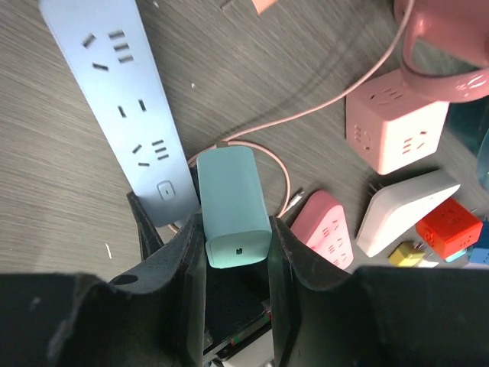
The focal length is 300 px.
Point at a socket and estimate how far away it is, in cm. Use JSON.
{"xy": [101, 37], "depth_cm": 15.2}
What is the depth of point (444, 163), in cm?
39.4
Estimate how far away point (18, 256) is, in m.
0.264
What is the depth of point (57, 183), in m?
0.232
